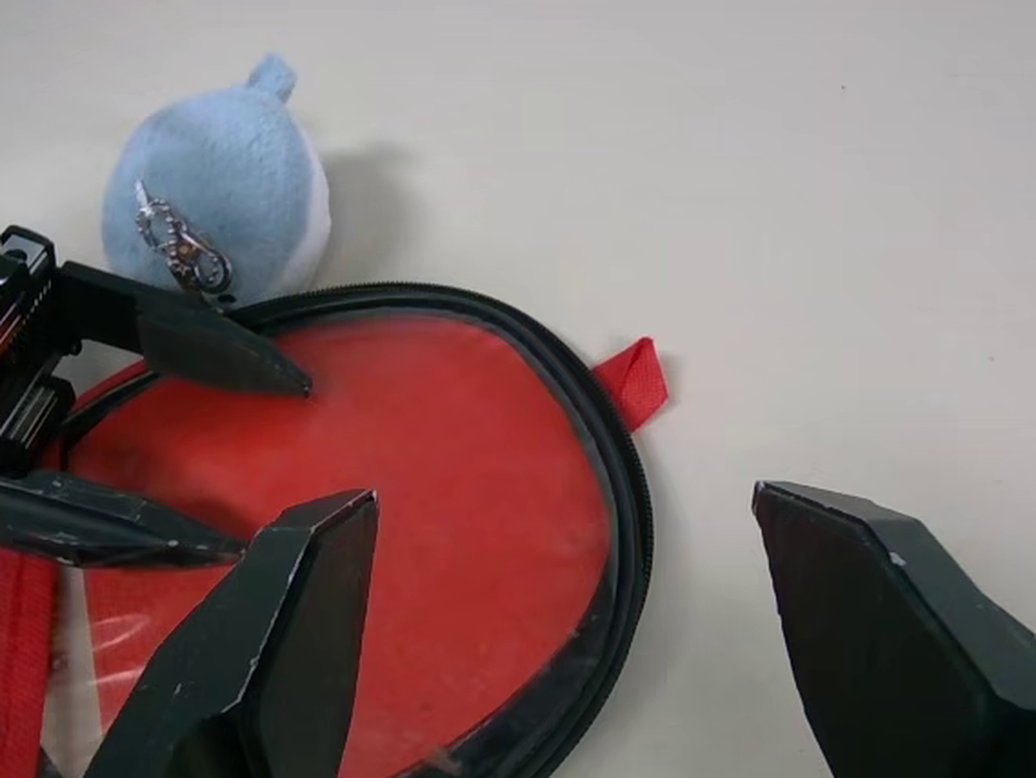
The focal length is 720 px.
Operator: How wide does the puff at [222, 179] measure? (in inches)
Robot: Around 2.7 in across.
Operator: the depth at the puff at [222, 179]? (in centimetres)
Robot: Estimated at 21.1 cm.
